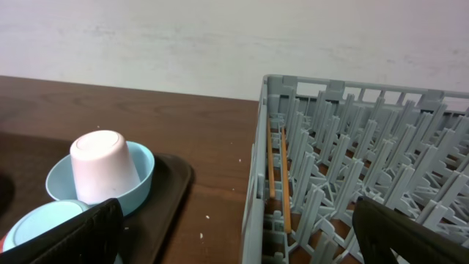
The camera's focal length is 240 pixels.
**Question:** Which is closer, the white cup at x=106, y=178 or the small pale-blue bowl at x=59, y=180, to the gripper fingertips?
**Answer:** The white cup

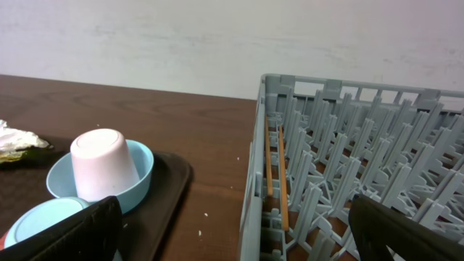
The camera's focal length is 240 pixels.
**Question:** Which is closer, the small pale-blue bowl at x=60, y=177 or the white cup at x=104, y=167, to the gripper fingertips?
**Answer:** The white cup

